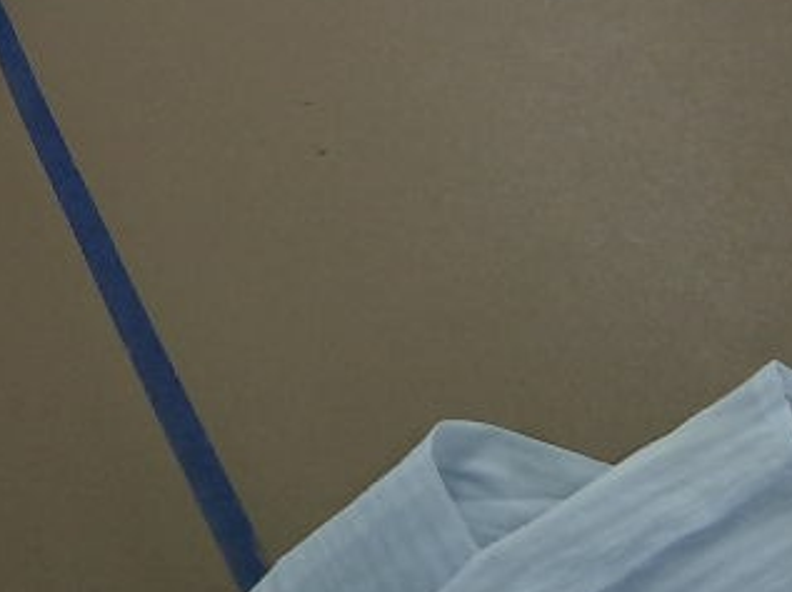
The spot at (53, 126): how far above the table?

It's 0.0 centimeters up.

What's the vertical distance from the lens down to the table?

It's 26.7 centimeters up.

